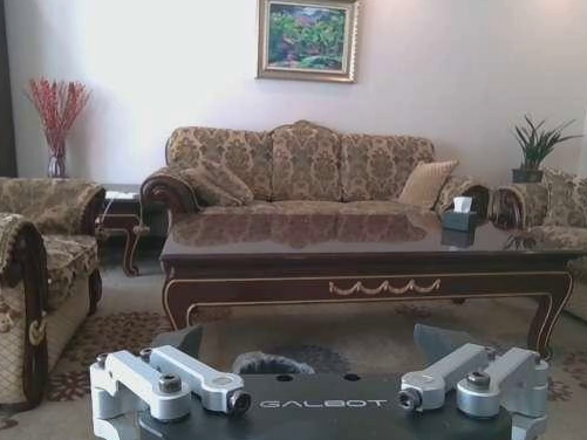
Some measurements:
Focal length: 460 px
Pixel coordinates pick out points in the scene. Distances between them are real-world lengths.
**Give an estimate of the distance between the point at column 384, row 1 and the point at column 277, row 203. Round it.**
187 centimeters

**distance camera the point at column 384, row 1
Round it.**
371 centimeters

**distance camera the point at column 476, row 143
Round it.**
407 centimeters

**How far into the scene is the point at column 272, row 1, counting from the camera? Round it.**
355 centimeters

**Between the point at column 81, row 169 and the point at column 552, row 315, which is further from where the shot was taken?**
the point at column 81, row 169

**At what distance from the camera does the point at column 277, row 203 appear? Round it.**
330 centimeters

